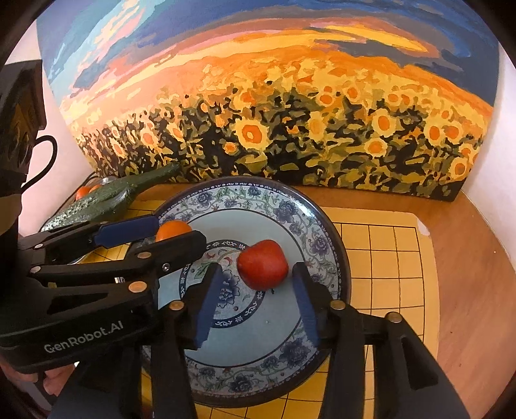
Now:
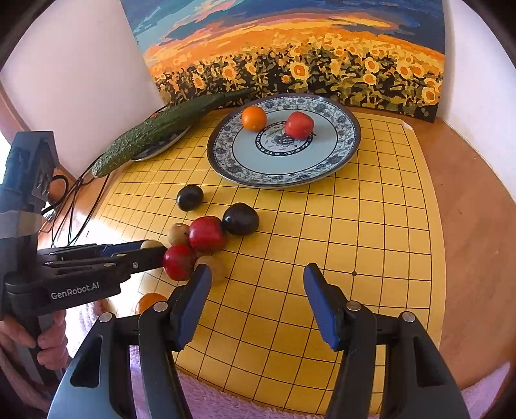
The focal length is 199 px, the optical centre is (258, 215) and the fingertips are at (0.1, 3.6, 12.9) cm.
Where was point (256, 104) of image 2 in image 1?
[184, 199]
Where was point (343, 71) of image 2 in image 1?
[330, 133]
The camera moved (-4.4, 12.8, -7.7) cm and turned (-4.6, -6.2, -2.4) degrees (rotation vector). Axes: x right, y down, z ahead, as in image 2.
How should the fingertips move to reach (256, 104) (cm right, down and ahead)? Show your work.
In image 1: (184, 199)
Lens distortion: too large to triangulate
Estimated depth ≈ 25.3 cm
Right of the camera ≈ -0.3 cm
Down from the camera ≈ -16.0 cm
Offset = (right, down, depth) − fingertips = (-0.3, -16.0, 25.3) − (0.1, 3.6, 12.9) = (-0.4, -19.6, 12.4) cm
Would the fingertips close on that exact spot? no
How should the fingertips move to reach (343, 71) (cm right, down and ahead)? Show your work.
In image 1: (330, 133)
Lens distortion: too large to triangulate
Estimated depth ≈ 19.9 cm
Right of the camera ≈ 11.5 cm
Down from the camera ≈ -19.8 cm
Offset = (right, down, depth) − fingertips = (11.5, -19.8, 19.9) − (0.1, 3.6, 12.9) = (11.4, -23.4, 7.0) cm
Would the fingertips close on that exact spot? no
